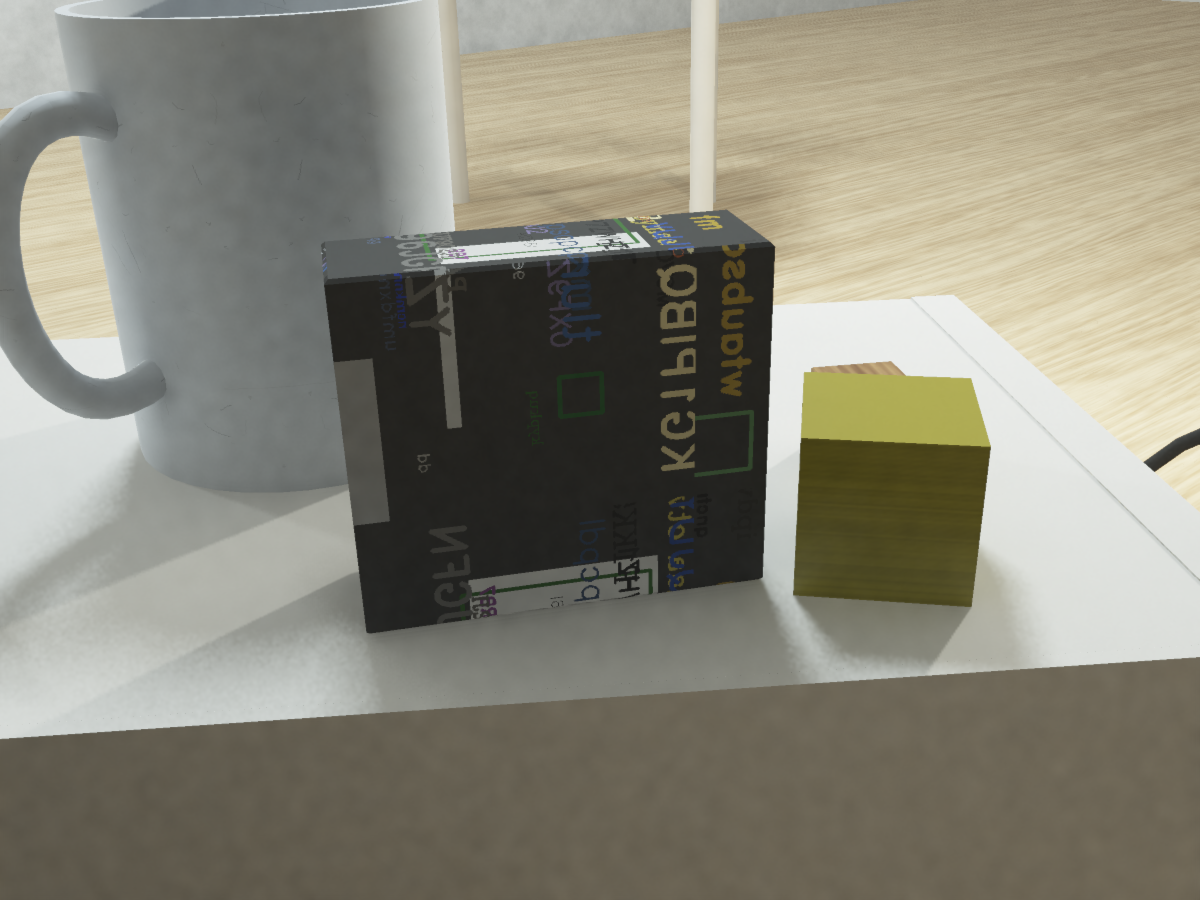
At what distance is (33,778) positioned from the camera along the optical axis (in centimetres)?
22.7

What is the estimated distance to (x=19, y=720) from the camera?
0.23m

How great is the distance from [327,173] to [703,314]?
10.2 centimetres

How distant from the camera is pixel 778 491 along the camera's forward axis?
306 millimetres

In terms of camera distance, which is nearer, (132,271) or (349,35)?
(349,35)

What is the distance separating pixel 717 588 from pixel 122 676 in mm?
122

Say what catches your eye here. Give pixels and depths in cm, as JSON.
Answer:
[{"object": "mug", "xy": [229, 213], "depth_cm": 28.1}]

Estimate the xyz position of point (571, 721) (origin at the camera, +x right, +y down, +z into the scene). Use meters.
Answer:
(-0.005, 0.051, 0.232)

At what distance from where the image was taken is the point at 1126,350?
4.091ft

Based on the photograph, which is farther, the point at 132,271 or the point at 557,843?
the point at 132,271

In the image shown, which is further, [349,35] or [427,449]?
[349,35]

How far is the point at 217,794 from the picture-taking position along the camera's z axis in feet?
0.76

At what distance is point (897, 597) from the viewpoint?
10.13 inches

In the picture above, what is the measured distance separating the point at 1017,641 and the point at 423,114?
0.18 metres

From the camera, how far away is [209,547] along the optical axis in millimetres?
286

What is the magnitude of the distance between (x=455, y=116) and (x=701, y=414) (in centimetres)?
168.0

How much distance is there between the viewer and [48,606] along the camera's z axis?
10.40 inches

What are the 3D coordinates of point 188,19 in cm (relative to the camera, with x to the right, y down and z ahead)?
(-8.8, -9.3, 26.4)
